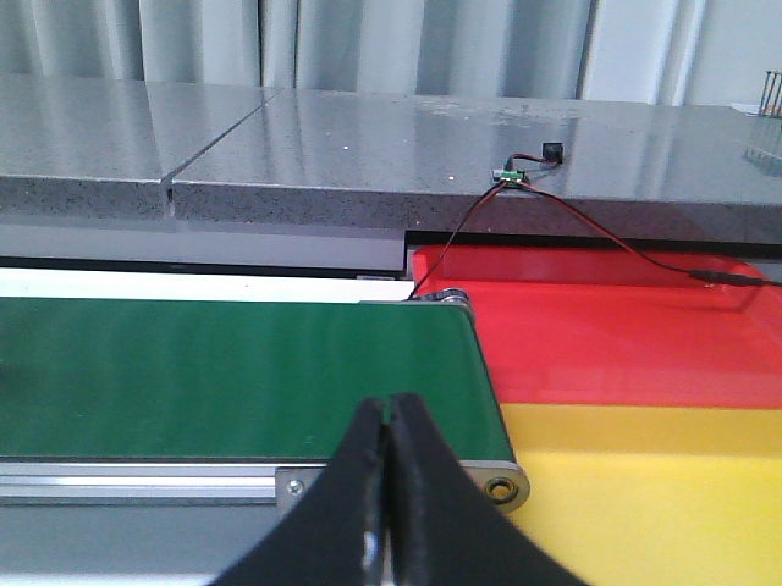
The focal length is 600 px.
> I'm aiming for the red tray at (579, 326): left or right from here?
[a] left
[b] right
[b]
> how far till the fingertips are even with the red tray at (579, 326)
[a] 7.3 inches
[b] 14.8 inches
[b]
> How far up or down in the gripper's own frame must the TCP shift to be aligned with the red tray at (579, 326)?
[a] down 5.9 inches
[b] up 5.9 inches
[a]
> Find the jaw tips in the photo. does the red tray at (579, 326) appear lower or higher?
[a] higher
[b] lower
[a]
